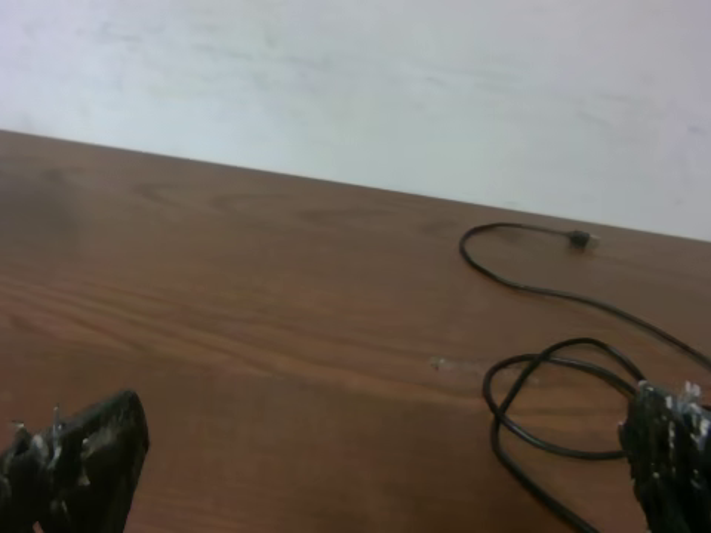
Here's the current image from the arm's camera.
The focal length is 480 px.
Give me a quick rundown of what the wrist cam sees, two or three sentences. A brown wood-grain surface fills most of the view, with a plain pale area behind it. A thin cord lies curled and looped on the right side, with one end near the far edge. Dark, rough-looking gripper fingers show at the bottom left and bottom right.
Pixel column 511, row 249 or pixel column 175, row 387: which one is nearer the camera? Pixel column 175, row 387
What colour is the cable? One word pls Black
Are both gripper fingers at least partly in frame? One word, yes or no Yes
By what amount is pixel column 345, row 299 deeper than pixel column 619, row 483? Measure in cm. ~13.6 cm
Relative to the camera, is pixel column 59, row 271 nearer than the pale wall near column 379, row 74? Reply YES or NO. YES
